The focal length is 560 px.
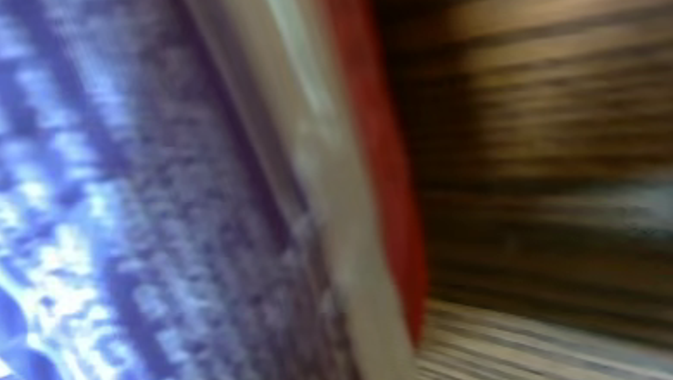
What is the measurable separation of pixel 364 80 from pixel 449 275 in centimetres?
3.7

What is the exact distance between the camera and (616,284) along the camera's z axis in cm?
7.3

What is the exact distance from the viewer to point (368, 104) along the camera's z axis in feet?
0.23

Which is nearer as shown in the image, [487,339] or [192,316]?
[192,316]

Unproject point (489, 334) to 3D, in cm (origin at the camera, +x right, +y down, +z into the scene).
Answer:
(2.4, 2.3, 9.3)

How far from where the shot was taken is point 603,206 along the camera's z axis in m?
0.07

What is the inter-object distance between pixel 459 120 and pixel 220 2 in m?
0.04

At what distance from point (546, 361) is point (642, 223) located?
0.102 feet

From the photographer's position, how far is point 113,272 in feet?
0.18

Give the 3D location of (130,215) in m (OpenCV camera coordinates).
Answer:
(-0.021, 0.003, 0.055)

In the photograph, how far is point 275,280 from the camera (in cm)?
6.1

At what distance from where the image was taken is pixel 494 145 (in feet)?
0.24

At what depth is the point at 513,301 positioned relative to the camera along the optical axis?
86 mm

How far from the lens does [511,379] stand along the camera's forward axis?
0.314 feet

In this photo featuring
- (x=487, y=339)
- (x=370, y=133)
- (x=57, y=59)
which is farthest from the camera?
(x=487, y=339)

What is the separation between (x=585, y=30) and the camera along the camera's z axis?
5.9cm

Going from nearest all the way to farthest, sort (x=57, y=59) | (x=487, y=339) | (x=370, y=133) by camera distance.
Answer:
(x=57, y=59)
(x=370, y=133)
(x=487, y=339)

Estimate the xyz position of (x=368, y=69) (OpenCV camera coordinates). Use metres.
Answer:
(0.004, -0.015, 0.071)

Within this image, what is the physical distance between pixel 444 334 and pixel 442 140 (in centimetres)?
3.9

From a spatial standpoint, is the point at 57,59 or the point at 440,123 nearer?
the point at 57,59

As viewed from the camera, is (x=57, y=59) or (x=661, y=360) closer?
(x=57, y=59)
